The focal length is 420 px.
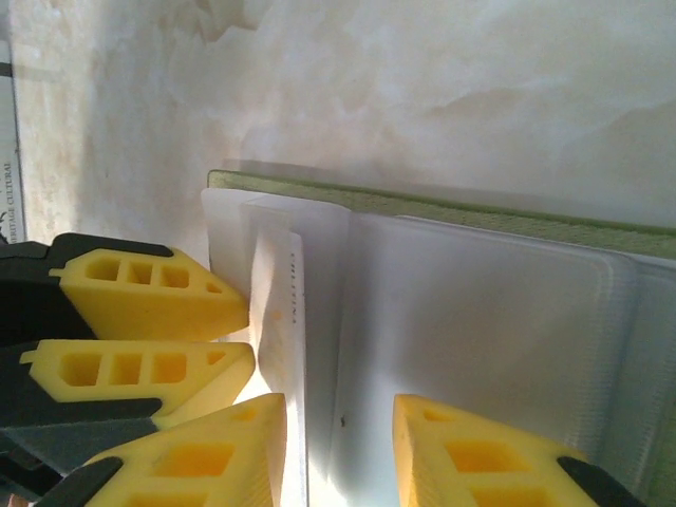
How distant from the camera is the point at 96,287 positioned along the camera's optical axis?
134 millimetres

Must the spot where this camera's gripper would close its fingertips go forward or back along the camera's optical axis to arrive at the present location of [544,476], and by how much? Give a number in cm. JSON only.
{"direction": "back", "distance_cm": 3.5}

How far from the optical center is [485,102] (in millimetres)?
93

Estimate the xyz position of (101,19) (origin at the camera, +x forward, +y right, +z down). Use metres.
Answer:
(0.239, -0.137, -0.139)

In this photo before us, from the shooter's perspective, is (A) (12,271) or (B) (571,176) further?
(A) (12,271)

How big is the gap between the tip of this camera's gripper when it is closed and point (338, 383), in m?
0.031

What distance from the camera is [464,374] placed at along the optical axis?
0.095m

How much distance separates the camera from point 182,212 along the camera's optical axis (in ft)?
0.651

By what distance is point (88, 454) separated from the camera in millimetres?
115

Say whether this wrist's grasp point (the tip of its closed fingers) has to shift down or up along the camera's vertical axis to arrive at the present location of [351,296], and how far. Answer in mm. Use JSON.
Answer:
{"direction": "up", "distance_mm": 25}

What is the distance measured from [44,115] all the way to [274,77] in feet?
1.028

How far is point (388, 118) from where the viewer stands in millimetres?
111

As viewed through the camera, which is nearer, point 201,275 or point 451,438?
point 451,438

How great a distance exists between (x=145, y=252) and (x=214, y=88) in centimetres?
7.1

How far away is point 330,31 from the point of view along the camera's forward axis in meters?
0.121

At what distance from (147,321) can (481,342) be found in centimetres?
11.5

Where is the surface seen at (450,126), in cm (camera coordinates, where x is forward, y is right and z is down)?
(9.9, 2.7, -3.2)

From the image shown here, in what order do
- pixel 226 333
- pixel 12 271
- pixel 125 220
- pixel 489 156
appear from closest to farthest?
pixel 489 156 → pixel 12 271 → pixel 226 333 → pixel 125 220

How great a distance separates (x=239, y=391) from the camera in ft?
0.456

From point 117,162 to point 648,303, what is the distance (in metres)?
0.265

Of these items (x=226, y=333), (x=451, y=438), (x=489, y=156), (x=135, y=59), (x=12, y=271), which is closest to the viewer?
(x=451, y=438)

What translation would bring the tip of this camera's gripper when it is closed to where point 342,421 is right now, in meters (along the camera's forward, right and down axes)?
(0.032, 0.001, 0.014)

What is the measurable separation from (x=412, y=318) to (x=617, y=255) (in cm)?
4.5

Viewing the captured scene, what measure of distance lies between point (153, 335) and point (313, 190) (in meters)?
0.082

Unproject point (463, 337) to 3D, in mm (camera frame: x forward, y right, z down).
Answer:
(94, 28, 18)

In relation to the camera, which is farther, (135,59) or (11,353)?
(135,59)

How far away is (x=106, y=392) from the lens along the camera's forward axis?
112mm
